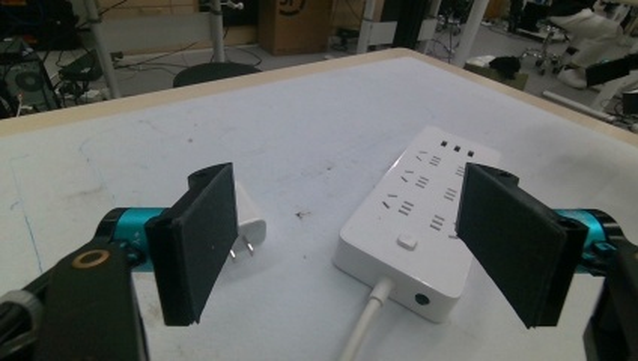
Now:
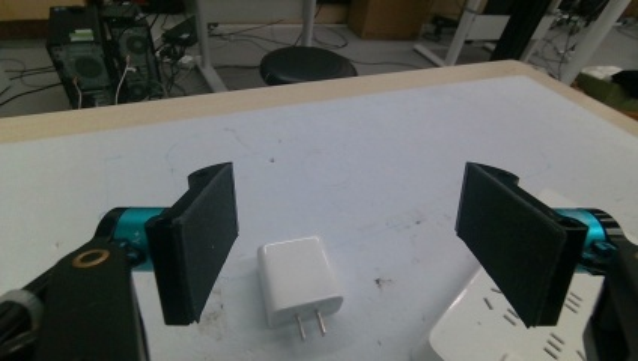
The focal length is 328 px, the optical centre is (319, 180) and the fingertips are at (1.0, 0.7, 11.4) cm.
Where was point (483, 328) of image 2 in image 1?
[383, 221]
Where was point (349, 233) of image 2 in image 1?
[269, 185]
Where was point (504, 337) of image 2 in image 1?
[399, 223]
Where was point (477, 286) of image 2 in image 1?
[377, 194]
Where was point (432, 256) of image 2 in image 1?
[343, 190]
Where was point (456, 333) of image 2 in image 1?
[361, 227]
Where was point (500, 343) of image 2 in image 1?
[396, 227]
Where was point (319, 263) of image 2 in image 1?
[241, 200]
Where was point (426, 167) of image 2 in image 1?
[332, 129]
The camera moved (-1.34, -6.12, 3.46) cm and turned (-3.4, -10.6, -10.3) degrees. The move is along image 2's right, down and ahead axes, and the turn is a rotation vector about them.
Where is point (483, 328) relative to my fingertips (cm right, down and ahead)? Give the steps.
In image 1: (383, 221)
Lens distortion: small
Without the rotation = (383, 221) rotated by (3.4, 10.6, 10.3) degrees = (441, 220)
Disparity in y = 220 - 328 = -108 px
Pixels from centre = 220 - 180 = 40 px
Depth = (focal length * move down - pixels from centre * move ahead) / disparity = (328 * (-6.12) - 40 * 3.46) / (-108) = (-2007.36 - 138.4) / (-108) = -2145.76 / (-108) = 19.9 cm
Right of the camera: about 10.1 cm
Down from the camera: about 9.1 cm
Offset = (right, down, depth) - fingertips = (10.1, 9.1, 19.9) - (1.0, 0.7, 11.4) = (9.1, 8.4, 8.5) cm
Would the fingertips close on that exact spot? no
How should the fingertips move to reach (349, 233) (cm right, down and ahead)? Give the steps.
In image 1: (269, 185)
Lens distortion: small
Without the rotation = (269, 185) rotated by (3.4, 10.6, 10.3) degrees = (331, 162)
Disparity in y = 162 - 233 = -71 px
Pixels from centre = 162 - 180 = -18 px
Depth = (focal length * move down - pixels from centre * move ahead) / disparity = (328 * (-6.12) - (-18) * 3.46) / (-71) = (-2007.36 - (-62.28)) / (-71) = -1945.08 / (-71) = 27.4 cm
Right of the camera = (x - centre x) * depth / focal length = (349 - 319) * 27.4 / 328 = 2.5 cm
Down from the camera = (y - centre y) * depth / focal length = (233 - 180) * 27.4 / 328 = 4.4 cm
Offset = (right, down, depth) - fingertips = (2.5, 4.4, 27.4) - (1.0, 0.7, 11.4) = (1.5, 3.7, 16.0) cm
Would the fingertips close on that exact spot? no
